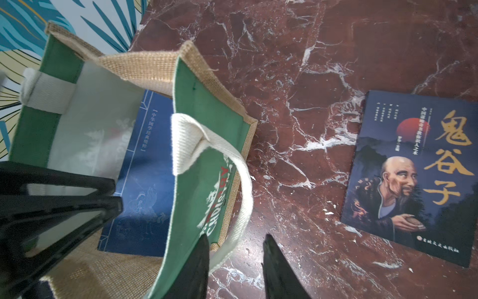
### If the two objects switched spots, which would shift right in the camera's view, the darker book at pixel (412, 197) or the white handle at pixel (193, 137)? Return JSON.
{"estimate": "the white handle"}

### If the picture were rotated 270 degrees clockwise, would the darker book at pixel (412, 197) appear above or below the white handle at pixel (193, 137)? Return JSON.
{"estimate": "above"}

### If I tell someone to run a cable straight from the camera to one object, which needs more cable, the white handle at pixel (193, 137) or the darker book at pixel (412, 197)? Return JSON.
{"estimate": "the darker book"}

